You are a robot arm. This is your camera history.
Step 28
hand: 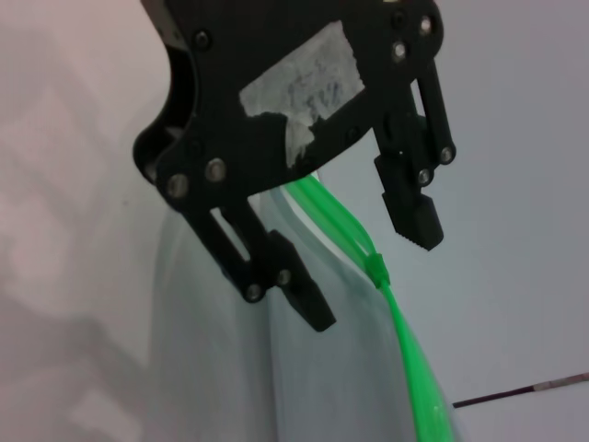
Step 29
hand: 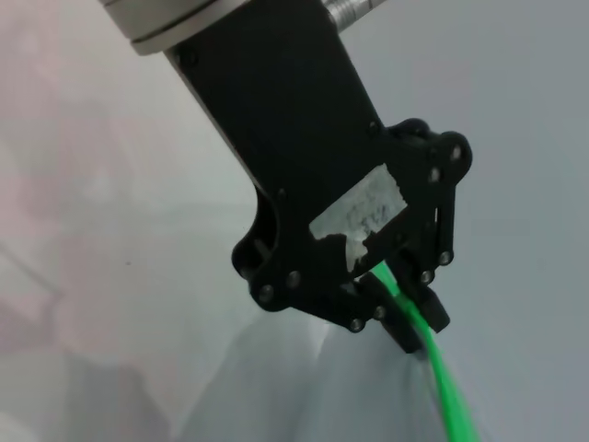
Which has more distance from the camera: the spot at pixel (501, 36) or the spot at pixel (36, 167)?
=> The spot at pixel (501, 36).
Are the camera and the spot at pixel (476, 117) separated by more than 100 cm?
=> No.
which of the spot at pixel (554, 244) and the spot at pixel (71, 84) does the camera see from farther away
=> The spot at pixel (554, 244).
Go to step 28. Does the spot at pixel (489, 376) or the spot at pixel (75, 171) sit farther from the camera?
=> The spot at pixel (489, 376).
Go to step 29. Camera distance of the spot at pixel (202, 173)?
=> Approx. 40 cm.
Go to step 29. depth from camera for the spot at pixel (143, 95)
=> Approx. 38 cm.
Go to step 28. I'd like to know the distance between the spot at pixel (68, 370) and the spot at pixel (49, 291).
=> Approx. 4 cm.
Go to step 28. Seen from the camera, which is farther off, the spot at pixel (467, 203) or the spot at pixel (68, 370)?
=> The spot at pixel (467, 203).
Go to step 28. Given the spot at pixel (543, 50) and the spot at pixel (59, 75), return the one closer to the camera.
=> The spot at pixel (59, 75).
